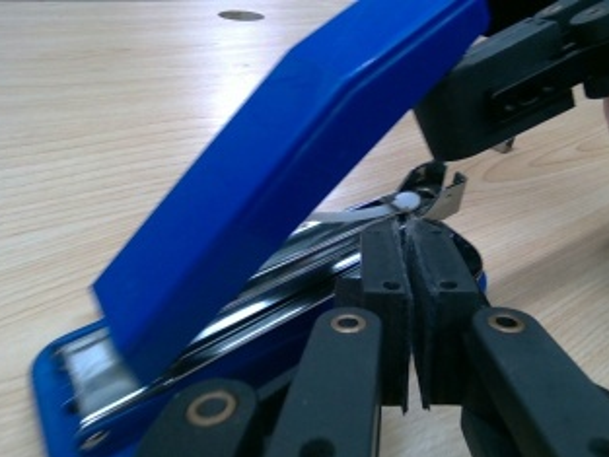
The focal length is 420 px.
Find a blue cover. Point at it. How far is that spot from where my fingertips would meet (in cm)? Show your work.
Where the fingertips would meet: at (392, 261), depth ≈ 11.4 cm
Blue cover: at (362, 69), depth ≈ 8.5 cm
Forward = object depth - fingertip depth = 8.5 - 11.4 = -2.9 cm
Right of the fingertips ≈ -0.8 cm
Down from the fingertips ≈ -4.1 cm
Straight-line distance = √(forward² + right² + down²) = √((-2.9)² + (-0.8)² + (-4.1)²) = 5.1 cm
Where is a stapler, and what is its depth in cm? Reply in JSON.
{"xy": [234, 271], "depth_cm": 8.7}
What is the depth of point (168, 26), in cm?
40.4
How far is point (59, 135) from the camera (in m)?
0.218
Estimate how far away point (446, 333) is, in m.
0.074
